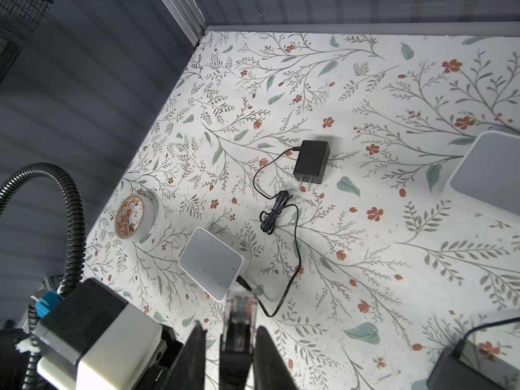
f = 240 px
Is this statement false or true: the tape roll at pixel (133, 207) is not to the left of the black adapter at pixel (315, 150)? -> false
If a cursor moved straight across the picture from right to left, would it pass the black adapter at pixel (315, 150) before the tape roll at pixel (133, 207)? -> yes
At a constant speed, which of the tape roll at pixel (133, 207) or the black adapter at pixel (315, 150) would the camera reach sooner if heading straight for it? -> the black adapter
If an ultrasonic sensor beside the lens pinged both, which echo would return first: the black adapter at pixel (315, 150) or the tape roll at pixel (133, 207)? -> the black adapter
